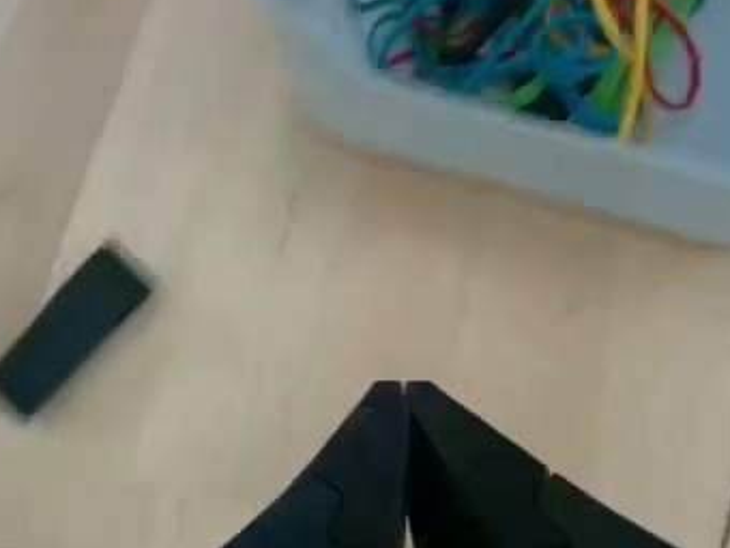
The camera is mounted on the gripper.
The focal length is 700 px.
Query: How far off is pixel (660,110) from whoever took this picture?
Result: 25.3cm
Query: how far between pixel (104,224) and pixel (660,110)
Result: 19.9cm
Query: what is distance of pixel (104,224) to the camera
Result: 23.5cm
Query: Report the depth value at pixel (288,95).
Result: 25.1cm
Query: Give me the depth of pixel (662,347).
Result: 23.8cm
Query: Estimate depth: pixel (516,375).
Result: 23.2cm
Query: How far does the camera sit from pixel (144,334)?
Result: 22.7cm
